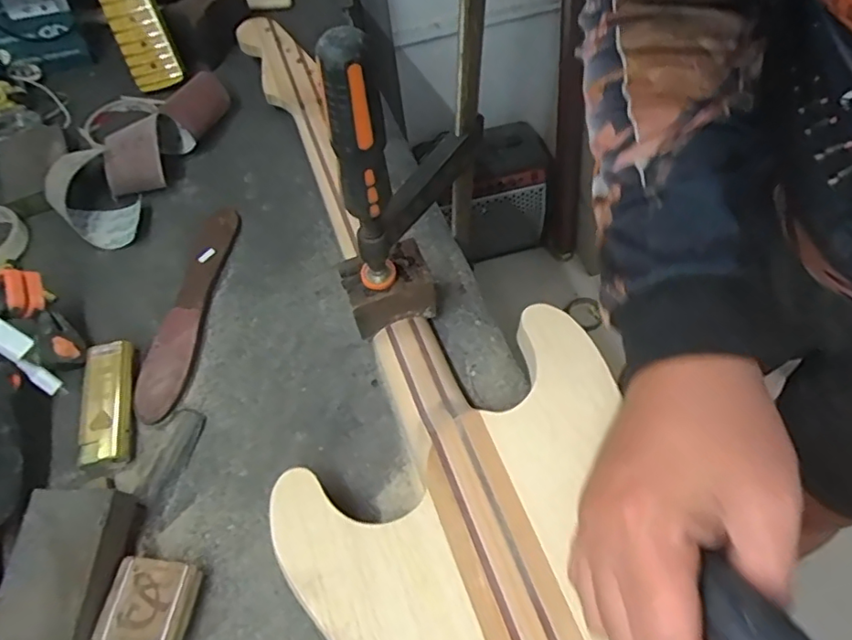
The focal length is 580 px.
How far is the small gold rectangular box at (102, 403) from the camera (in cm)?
47.8
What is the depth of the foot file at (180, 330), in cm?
53.5
